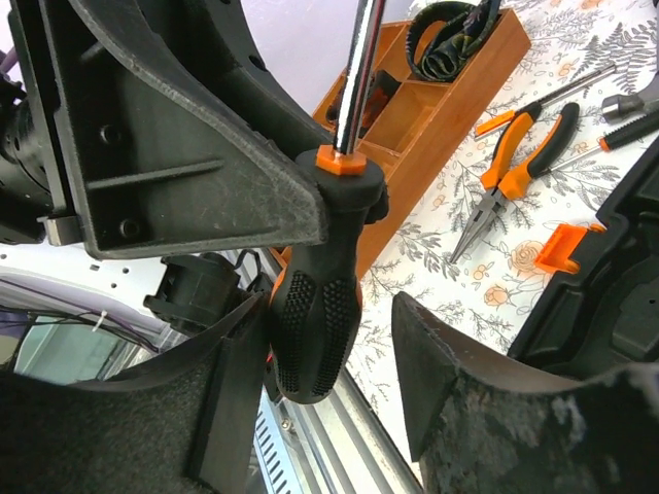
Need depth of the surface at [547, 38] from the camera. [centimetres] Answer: Its depth is about 40 cm.
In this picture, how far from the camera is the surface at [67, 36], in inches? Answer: 5 in from the camera.
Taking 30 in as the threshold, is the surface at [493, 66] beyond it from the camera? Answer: No.
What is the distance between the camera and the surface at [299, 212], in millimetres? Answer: It's 99 mm away.
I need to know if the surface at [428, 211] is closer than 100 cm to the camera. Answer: Yes.
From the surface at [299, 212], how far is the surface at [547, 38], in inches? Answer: Around 17 in.
